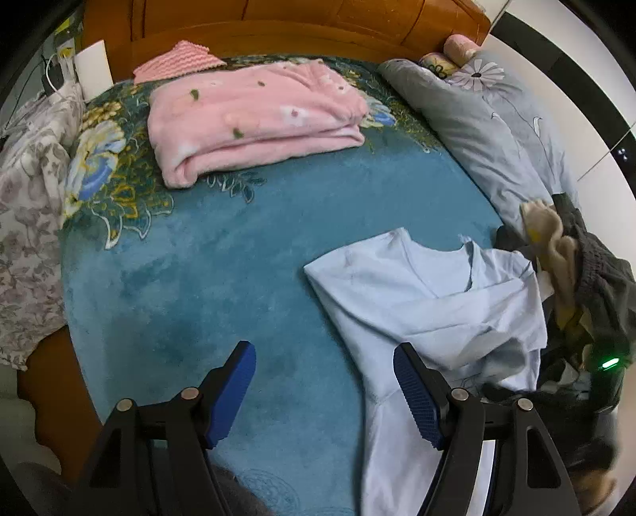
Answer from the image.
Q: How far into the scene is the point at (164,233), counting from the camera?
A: 21.3 centimetres
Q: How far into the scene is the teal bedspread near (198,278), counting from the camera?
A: 20.8 centimetres
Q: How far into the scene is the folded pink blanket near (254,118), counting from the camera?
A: 22.7 centimetres
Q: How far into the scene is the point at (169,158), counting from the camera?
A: 19.4 centimetres
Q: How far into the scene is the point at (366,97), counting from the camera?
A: 47.0 centimetres
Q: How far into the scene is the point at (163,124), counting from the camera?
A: 19.5 centimetres
